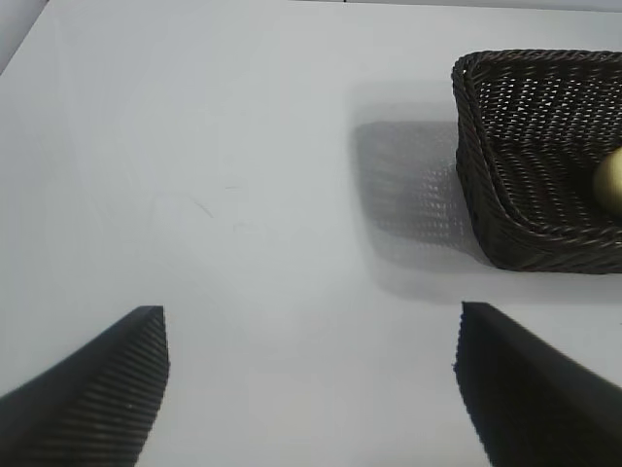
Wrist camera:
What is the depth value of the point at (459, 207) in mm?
Around 454 mm.
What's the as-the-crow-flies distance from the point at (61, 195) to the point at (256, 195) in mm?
Roughly 167 mm.
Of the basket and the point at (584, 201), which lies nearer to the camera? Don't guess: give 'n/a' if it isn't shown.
The basket, it seems.
